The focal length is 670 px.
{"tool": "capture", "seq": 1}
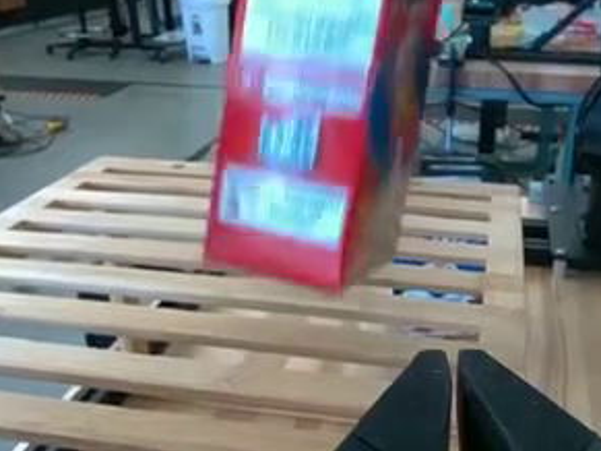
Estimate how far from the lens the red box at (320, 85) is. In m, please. roughly 0.193 m
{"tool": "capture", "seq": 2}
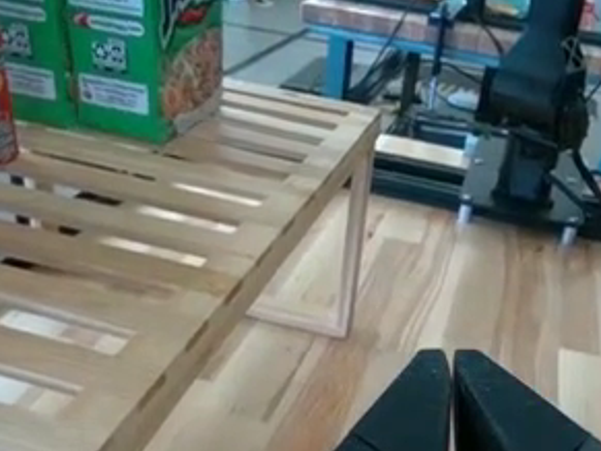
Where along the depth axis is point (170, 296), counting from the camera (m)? roughly 0.230 m
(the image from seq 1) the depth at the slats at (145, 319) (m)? roughly 0.250 m
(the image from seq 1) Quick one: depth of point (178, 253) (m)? roughly 0.300 m
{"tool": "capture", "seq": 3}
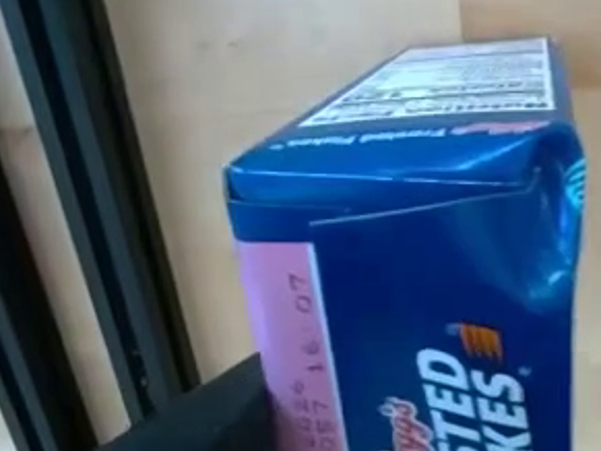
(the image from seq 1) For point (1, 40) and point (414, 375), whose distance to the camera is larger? point (1, 40)
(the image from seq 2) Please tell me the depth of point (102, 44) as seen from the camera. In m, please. roughly 0.322 m
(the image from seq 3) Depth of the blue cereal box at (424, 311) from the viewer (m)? roughly 0.076 m
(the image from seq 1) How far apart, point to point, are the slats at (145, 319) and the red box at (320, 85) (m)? roughly 0.111 m
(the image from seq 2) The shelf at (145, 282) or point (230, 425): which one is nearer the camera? the shelf at (145, 282)
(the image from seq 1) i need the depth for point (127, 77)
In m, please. roughly 5.287 m
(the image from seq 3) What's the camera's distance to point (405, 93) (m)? roughly 0.106 m
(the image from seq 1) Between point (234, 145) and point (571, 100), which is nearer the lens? point (234, 145)
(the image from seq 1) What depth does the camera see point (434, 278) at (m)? roughly 0.270 m
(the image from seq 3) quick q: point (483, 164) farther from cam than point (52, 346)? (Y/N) N
